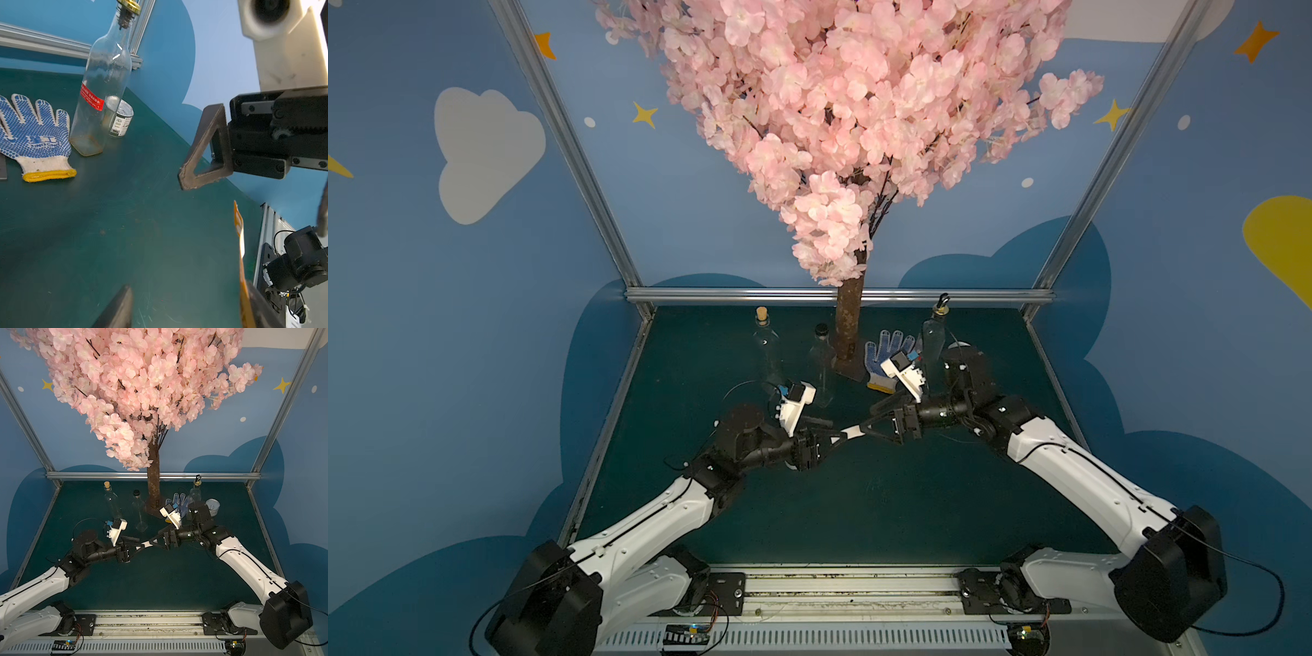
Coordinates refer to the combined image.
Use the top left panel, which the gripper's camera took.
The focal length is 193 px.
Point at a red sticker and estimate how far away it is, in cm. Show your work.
Location: (92, 97)
Edges: (80, 89), (102, 107)
Size in pixels = √((102 − 80)² + (107 − 89)²) = 28 px
Physical size ≈ 4.7 cm
Depth = focal length × physical size ÷ size in pixels = 193 × 4.7 ÷ 28 = 32.4 cm
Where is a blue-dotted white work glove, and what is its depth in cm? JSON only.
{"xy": [33, 132], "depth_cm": 34.2}
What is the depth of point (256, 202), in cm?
71.1
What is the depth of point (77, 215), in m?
0.30
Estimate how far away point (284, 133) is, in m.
0.15
